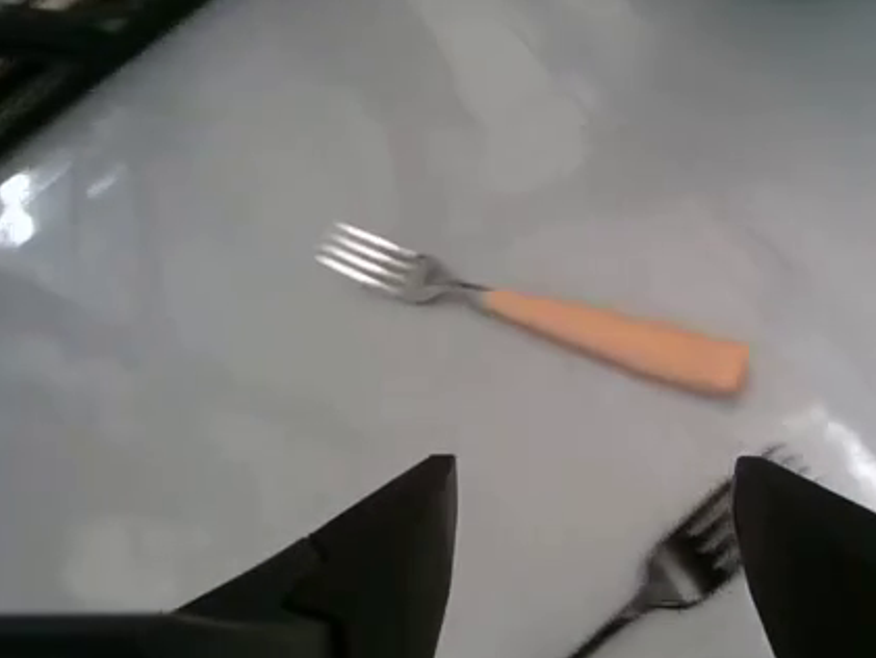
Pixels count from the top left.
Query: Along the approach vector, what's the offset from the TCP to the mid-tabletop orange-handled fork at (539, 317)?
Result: The mid-tabletop orange-handled fork at (539, 317): 17.7 cm.
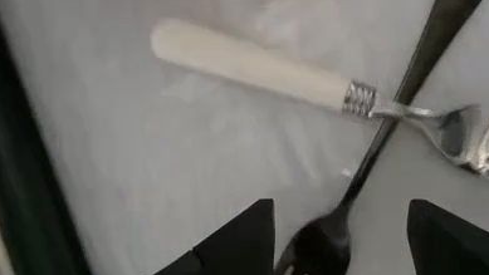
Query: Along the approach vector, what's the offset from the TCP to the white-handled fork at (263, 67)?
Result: The white-handled fork at (263, 67): 5.2 cm.
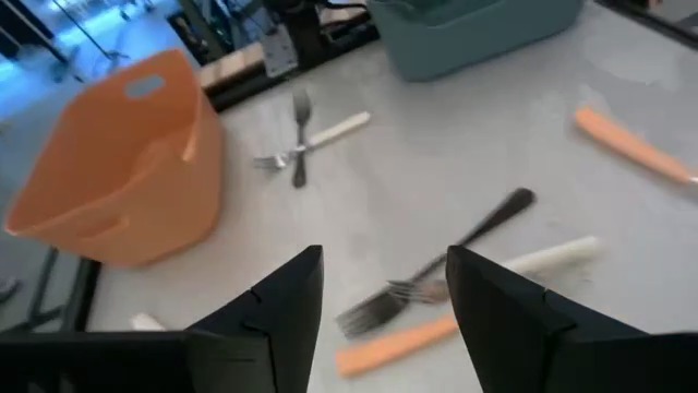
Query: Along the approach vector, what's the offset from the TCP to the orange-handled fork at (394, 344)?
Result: The orange-handled fork at (394, 344): 12.5 cm.
